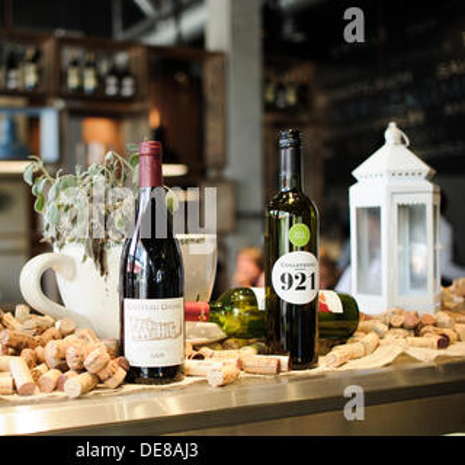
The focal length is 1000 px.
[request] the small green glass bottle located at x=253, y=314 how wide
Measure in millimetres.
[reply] 67 mm.
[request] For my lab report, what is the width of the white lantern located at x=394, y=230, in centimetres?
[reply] 13.3 cm.
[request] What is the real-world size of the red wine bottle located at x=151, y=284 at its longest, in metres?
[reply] 0.294 m.
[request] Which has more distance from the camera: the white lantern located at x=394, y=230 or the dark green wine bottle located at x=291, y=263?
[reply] The white lantern.
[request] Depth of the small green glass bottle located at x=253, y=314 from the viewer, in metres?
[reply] 1.402 m.
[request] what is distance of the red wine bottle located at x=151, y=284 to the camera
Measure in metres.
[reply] 1.223 m.
